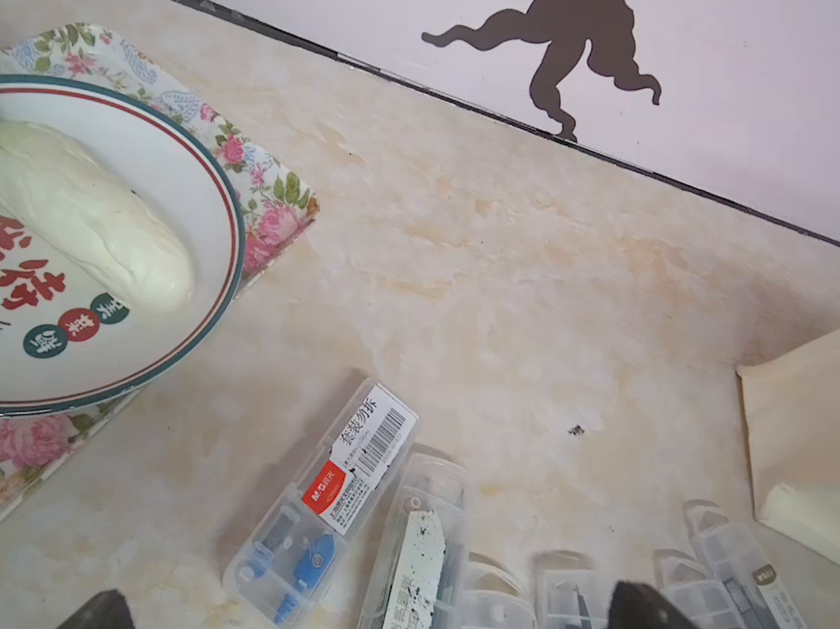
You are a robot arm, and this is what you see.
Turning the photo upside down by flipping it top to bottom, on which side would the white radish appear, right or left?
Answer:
Left.
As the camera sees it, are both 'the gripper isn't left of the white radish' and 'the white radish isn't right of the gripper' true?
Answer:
Yes.
